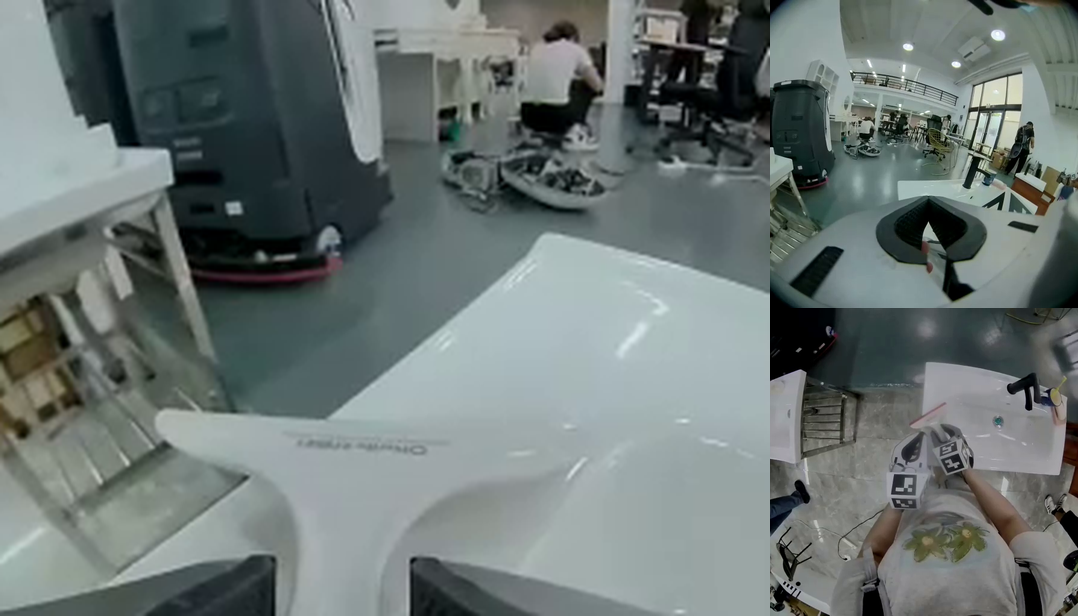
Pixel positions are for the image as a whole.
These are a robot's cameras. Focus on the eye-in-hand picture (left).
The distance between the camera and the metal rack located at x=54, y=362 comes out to 4 ft.
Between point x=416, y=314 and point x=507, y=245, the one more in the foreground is point x=416, y=314.
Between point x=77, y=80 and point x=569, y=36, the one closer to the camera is point x=77, y=80.
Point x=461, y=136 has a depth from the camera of 10 ft.
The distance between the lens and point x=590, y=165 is 7 ft.
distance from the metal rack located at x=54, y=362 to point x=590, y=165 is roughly 8 ft
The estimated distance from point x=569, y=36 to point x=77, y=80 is 8 ft.
